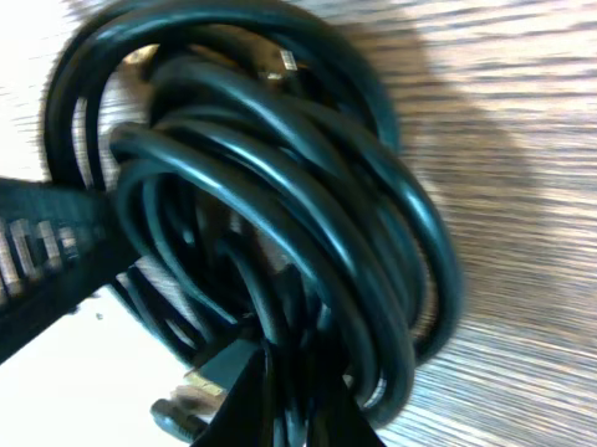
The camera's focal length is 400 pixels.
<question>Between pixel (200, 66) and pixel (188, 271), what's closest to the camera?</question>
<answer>pixel (200, 66)</answer>
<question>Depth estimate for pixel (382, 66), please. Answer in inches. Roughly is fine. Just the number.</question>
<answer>4</answer>
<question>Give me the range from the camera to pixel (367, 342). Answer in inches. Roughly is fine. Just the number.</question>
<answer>3</answer>
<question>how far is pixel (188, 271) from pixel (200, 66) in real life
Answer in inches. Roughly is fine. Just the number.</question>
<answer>2</answer>
